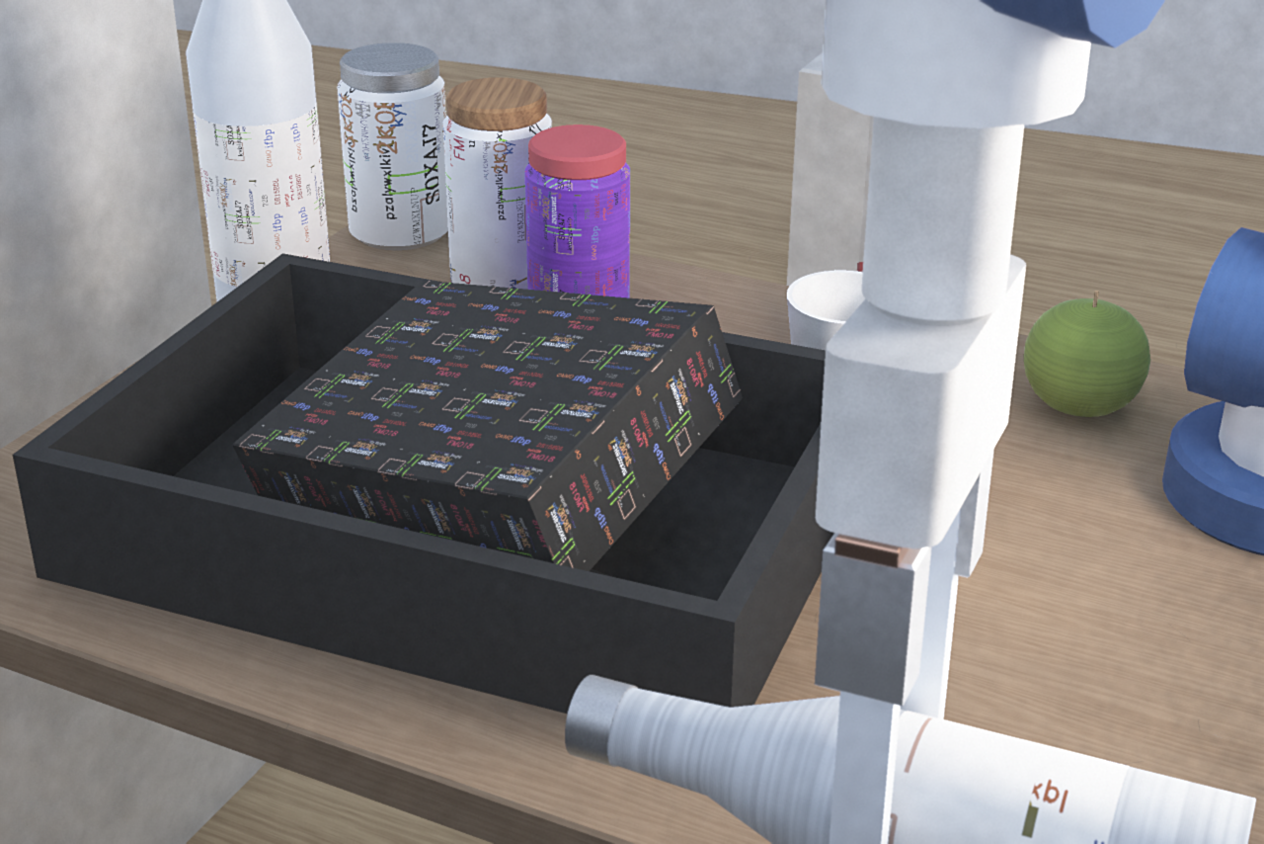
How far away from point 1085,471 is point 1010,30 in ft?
1.970

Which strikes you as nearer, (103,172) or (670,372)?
(670,372)

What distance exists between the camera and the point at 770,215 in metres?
2.944

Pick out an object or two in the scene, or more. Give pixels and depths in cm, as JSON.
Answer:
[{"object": "bottle", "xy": [929, 780], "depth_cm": 56.7}]

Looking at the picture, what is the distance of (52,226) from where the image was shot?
1.299 metres

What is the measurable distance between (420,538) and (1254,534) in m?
0.446

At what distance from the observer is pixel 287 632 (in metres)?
0.861

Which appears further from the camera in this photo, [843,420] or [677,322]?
[677,322]

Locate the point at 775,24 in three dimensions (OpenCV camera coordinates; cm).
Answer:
(27.8, -76.8, 337.2)

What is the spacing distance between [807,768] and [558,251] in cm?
58.6

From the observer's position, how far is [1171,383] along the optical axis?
1103mm

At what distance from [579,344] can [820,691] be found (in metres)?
0.213

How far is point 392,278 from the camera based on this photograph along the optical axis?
1053 millimetres

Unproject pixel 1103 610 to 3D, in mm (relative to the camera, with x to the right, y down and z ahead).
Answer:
(242, 96, 894)

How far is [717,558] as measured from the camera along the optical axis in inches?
36.41

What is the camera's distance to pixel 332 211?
2944 mm

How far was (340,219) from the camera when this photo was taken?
9.566ft

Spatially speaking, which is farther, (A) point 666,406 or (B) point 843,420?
(A) point 666,406
